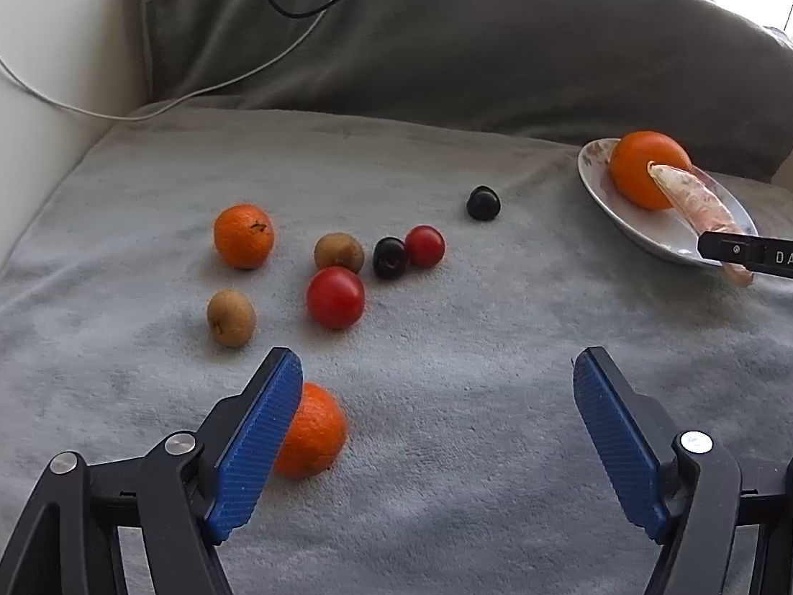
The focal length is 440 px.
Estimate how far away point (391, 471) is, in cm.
16.8
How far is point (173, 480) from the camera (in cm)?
5.9
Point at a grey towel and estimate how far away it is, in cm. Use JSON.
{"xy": [468, 552], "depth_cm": 14.3}
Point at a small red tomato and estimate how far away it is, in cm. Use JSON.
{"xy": [337, 298], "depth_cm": 21.5}
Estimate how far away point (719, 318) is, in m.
0.273
